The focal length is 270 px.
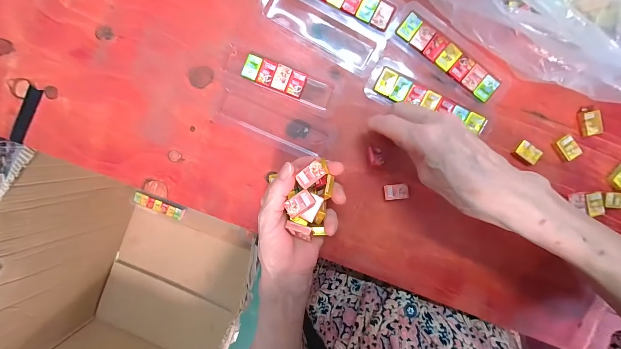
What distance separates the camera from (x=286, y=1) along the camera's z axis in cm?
28.6

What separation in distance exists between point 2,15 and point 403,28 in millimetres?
448

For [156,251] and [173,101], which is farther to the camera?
[156,251]

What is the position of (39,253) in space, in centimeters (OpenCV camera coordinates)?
(-51.6, 15.0, 51.0)

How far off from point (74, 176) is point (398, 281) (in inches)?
23.03

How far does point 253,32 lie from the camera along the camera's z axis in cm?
29.5

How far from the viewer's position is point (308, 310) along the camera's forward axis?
1.278ft

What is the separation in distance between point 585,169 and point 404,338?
27.3cm

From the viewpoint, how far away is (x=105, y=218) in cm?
63.8

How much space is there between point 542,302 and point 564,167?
6.15 inches

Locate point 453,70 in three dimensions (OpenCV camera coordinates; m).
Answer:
(0.151, -0.110, 0.283)

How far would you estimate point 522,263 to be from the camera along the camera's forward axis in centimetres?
29.6

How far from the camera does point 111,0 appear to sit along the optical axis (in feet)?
0.986

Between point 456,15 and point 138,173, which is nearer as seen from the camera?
point 456,15

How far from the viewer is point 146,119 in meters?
0.308

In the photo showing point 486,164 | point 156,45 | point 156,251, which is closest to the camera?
point 486,164

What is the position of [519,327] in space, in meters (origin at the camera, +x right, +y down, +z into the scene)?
(0.245, 0.179, 0.314)

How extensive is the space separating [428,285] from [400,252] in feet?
0.162

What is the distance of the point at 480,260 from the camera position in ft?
0.972

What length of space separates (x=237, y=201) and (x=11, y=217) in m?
0.403

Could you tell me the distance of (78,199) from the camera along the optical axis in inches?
21.29

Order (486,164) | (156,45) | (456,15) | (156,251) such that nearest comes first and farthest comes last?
(486,164), (456,15), (156,45), (156,251)
